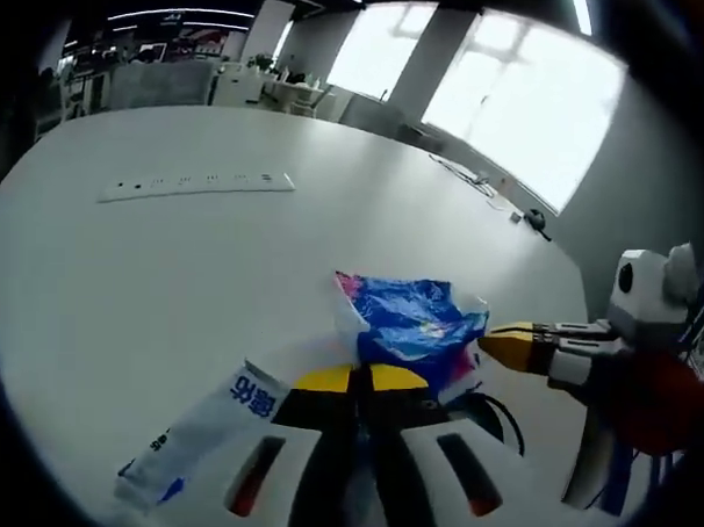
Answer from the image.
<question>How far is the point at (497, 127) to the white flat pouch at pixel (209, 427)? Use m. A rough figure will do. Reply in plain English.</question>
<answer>About 2.62 m, straight-line.</answer>
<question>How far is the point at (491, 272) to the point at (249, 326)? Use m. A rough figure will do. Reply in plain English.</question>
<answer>About 0.41 m, straight-line.</answer>
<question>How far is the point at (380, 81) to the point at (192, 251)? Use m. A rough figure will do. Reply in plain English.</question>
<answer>About 3.66 m, straight-line.</answer>
